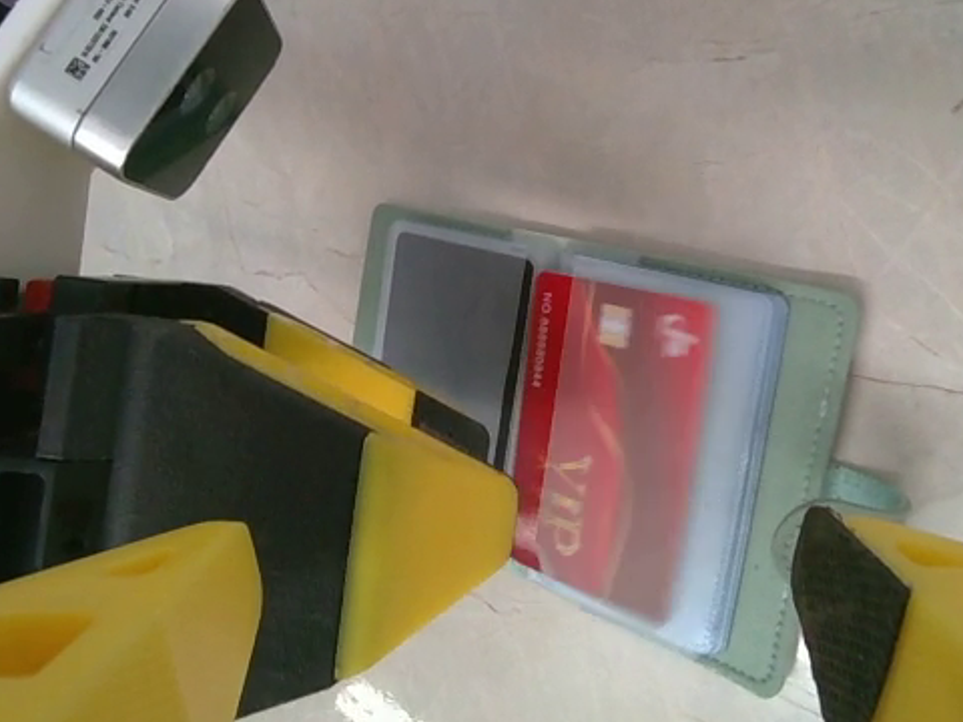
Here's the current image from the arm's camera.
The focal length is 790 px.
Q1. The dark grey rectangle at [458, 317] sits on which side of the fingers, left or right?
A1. Left

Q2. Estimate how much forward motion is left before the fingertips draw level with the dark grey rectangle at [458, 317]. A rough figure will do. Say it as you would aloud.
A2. One hundred forty-six millimetres

